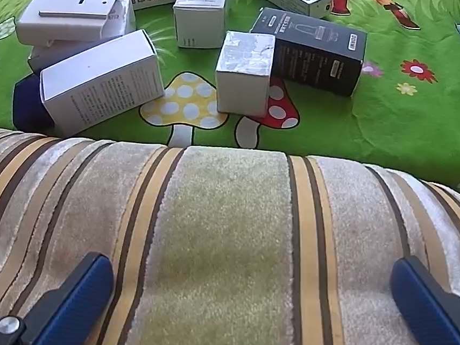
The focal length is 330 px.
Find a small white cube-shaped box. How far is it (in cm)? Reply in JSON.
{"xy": [245, 72], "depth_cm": 19.5}
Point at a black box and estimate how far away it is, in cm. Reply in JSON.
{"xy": [315, 50], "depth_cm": 21.9}
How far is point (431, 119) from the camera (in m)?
0.24
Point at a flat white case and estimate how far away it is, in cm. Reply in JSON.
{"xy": [66, 11], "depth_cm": 21.1}
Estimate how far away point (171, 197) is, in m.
0.13
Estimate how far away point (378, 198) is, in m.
0.14
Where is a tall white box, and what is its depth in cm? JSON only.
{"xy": [200, 8], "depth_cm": 23.6}
